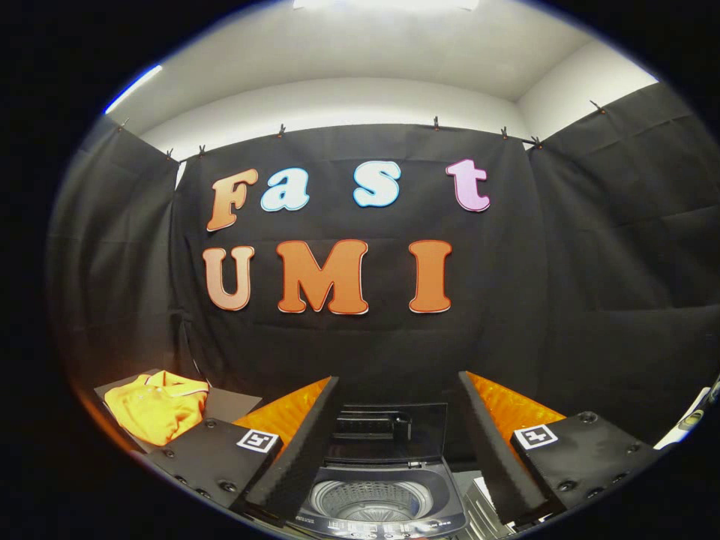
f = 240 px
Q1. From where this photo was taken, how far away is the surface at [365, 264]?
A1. 96.6 centimetres.

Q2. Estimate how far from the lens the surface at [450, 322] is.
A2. Around 91.5 centimetres.

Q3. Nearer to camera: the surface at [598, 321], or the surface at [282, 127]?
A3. It's the surface at [598, 321].

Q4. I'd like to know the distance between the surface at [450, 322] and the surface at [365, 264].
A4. Around 43.8 centimetres, point to point.

